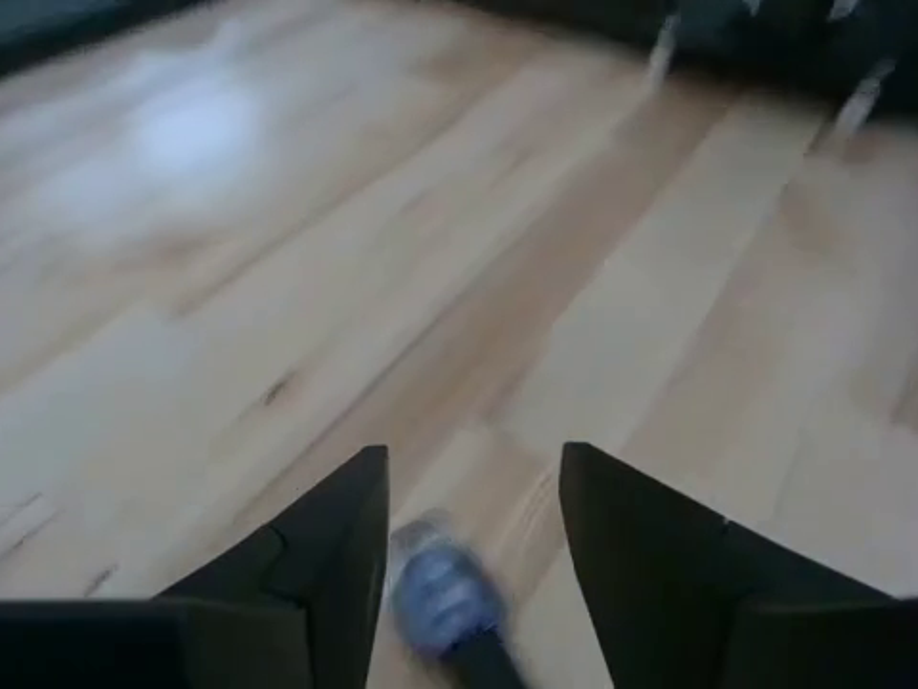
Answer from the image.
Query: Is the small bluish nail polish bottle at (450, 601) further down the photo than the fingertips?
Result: yes
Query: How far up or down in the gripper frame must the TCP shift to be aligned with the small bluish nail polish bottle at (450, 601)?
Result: 51 mm down
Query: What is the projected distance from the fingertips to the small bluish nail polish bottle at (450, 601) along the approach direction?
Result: 22 mm
